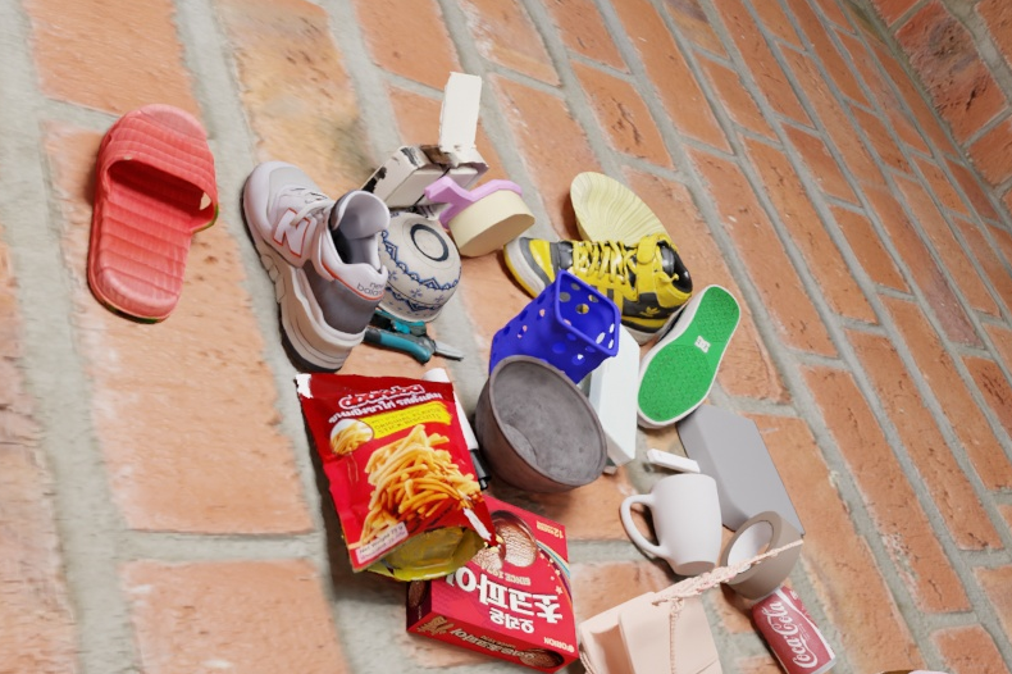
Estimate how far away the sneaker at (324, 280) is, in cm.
106.8
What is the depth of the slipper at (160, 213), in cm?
100.3
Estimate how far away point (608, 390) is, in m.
1.25
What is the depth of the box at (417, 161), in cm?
121.8
